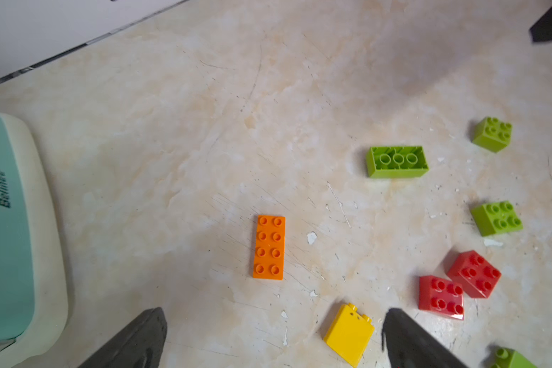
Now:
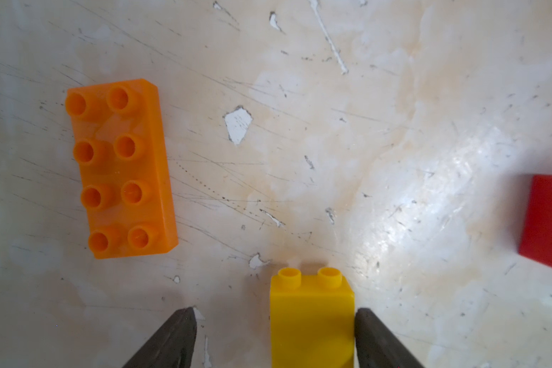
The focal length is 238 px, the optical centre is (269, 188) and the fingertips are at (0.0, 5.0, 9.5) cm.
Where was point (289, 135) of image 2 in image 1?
[330, 245]
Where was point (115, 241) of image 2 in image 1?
[266, 269]
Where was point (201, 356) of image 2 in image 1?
[283, 337]
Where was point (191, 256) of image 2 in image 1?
[286, 286]
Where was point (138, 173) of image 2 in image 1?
[279, 246]
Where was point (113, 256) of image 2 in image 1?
[261, 277]
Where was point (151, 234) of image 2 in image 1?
[279, 269]
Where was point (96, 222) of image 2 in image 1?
[260, 261]
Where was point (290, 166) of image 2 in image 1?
[329, 256]
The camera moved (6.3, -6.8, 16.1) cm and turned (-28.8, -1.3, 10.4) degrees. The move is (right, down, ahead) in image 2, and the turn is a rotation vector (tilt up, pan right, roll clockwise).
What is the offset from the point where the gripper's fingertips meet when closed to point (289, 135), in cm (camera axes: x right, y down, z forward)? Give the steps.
Match in image 1: (330, 245)
Lens distortion: small
Without the rotation = (330, 245) rotated by (28.8, 1.3, -10.4) degrees = (335, 110)
Parallax in x = 335 - 289 = 46 px
Pixels from centre = 335 - 269 = 66 px
Depth = (focal length * move right - pixels from centre * move ahead) / parallax = (238 * 6.3 - 66 * 16.1) / 46 = (1499.4 - 1062.6) / 46 = 436.8 / 46 = 9.5 cm
Right of the camera = (x - centre x) * depth / focal length = (289 - 269) * 9.5 / 238 = 0.8 cm
Down from the camera = (y - centre y) * depth / focal length = (135 - 188) * 9.5 / 238 = -2.1 cm
Offset = (right, down, depth) - fingertips = (0.8, -2.1, 9.5) - (0.0, 5.0, 9.5) = (0.8, -7.1, 0.0) cm
Would closing now pinch that exact spot? no
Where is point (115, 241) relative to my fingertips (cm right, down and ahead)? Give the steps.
Match in image 1: (266, 269)
Lens distortion: small
Without the rotation = (266, 269) rotated by (28.8, 1.3, -10.4) degrees = (275, 145)
Parallax in x = 275 - 115 = 160 px
Pixels from centre = 275 - 269 = 6 px
Depth = (focal length * move right - pixels from centre * move ahead) / parallax = (238 * 6.3 - 6 * 16.1) / 160 = (1499.4 - 96.6) / 160 = 1402.8 / 160 = 8.8 cm
Right of the camera ≈ -5.7 cm
Down from the camera ≈ 1.8 cm
Offset = (right, down, depth) - fingertips = (-5.7, 1.8, 8.8) - (0.0, 5.0, 9.5) = (-5.7, -3.2, -0.7) cm
Would closing now pinch that exact spot? no
